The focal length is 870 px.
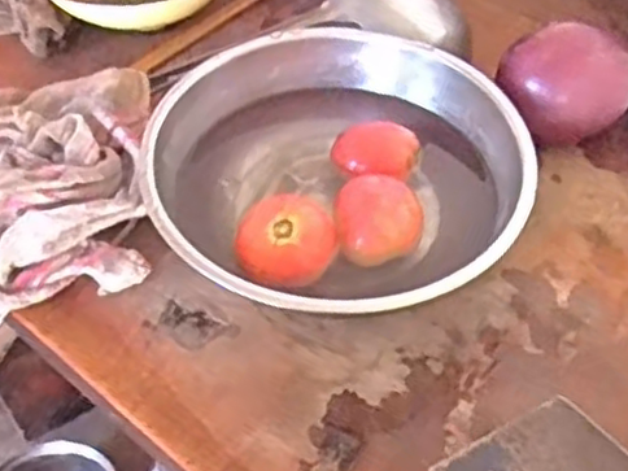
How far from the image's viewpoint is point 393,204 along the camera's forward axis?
53.5 centimetres

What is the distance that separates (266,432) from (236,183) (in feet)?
0.589

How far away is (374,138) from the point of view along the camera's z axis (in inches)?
22.83

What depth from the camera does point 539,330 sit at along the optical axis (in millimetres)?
540

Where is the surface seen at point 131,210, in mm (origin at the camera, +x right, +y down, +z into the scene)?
(-118, -16, 574)

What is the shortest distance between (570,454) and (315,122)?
0.305m

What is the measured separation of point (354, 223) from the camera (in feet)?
1.768

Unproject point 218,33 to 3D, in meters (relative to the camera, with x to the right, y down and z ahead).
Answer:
(-0.079, -0.170, 0.738)

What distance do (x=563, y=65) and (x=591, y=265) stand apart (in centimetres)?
14.1

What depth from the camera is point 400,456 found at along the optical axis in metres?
0.484

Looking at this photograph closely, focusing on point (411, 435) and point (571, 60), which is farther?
point (571, 60)

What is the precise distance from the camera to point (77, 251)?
0.561m

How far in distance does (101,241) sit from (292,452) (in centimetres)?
18.5

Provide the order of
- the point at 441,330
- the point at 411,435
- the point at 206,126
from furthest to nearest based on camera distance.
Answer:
1. the point at 206,126
2. the point at 441,330
3. the point at 411,435

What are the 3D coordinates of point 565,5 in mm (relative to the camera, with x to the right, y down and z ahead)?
(221, -202, 756)

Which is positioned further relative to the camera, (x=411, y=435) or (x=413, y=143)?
(x=413, y=143)

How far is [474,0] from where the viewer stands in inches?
30.03

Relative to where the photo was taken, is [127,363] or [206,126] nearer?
[127,363]

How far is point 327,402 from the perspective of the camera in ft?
1.656

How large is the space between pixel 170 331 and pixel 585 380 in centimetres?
25.4

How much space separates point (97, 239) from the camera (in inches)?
22.55

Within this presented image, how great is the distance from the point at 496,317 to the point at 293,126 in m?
0.199

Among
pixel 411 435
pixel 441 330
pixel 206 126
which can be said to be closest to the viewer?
pixel 411 435
